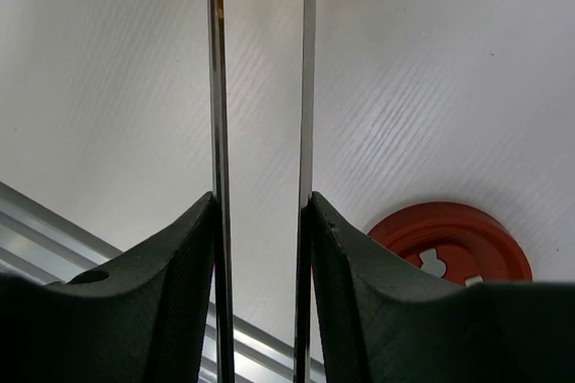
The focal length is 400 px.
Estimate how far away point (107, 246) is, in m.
0.30
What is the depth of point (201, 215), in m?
0.11
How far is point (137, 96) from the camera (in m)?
0.26
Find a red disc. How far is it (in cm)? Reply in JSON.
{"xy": [464, 246], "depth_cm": 25.8}
